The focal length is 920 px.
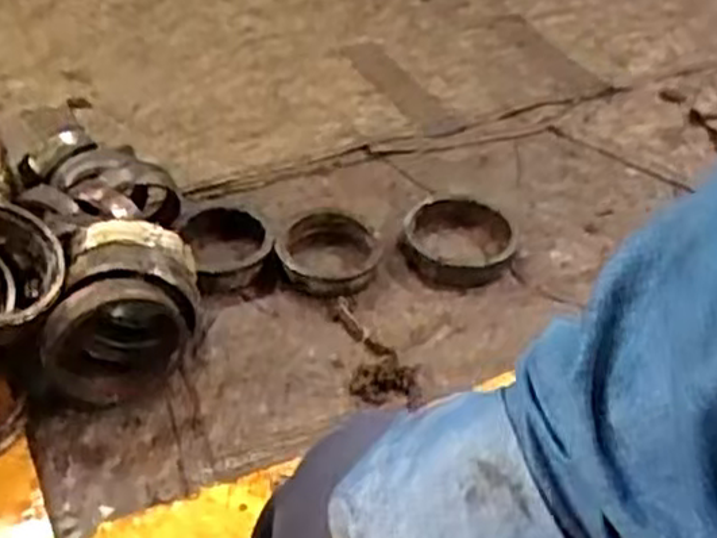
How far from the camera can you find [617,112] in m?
1.267

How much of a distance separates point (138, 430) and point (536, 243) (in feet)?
1.729

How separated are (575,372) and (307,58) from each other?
3.434ft

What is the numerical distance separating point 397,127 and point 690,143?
39.6cm

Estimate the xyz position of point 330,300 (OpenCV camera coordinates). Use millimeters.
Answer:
(-33, 37, 1069)

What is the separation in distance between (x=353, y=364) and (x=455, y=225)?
0.236 m

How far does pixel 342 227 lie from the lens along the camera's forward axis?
113.3cm

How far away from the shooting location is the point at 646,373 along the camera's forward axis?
0.303 m

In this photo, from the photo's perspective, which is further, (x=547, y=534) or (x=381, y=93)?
(x=381, y=93)

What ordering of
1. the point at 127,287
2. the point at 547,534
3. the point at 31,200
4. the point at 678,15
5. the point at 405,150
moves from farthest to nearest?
the point at 678,15, the point at 405,150, the point at 31,200, the point at 127,287, the point at 547,534

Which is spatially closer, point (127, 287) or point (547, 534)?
point (547, 534)

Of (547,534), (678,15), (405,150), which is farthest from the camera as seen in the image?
(678,15)

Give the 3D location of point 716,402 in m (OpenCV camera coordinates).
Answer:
(0.102, 0.038, 0.263)

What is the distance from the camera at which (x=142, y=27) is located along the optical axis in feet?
4.535

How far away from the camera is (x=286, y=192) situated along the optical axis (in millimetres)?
1166

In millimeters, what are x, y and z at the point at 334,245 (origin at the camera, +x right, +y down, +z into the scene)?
(-30, -29, 1122)

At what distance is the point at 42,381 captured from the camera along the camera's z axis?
952 mm

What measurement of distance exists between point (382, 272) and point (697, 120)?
1.675 feet

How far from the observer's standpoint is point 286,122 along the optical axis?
4.114 ft

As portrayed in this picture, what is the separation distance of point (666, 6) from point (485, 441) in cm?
120.9

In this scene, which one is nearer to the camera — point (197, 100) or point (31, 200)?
point (31, 200)

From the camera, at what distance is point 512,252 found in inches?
44.41

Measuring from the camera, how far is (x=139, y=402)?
979 mm
